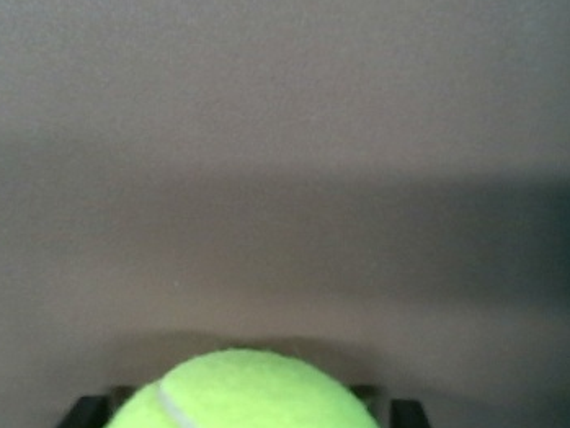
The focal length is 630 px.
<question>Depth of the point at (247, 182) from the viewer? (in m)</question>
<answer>Approx. 0.147 m.</answer>
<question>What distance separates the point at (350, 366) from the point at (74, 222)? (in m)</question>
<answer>Approx. 0.075 m.</answer>
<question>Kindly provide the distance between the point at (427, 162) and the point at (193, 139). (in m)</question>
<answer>Approx. 0.054 m.</answer>
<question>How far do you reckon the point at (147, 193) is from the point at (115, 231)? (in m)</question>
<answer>Approx. 0.012 m.</answer>
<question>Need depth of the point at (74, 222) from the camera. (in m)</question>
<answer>Approx. 0.148 m.</answer>
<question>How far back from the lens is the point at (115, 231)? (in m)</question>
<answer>Approx. 0.149 m.</answer>
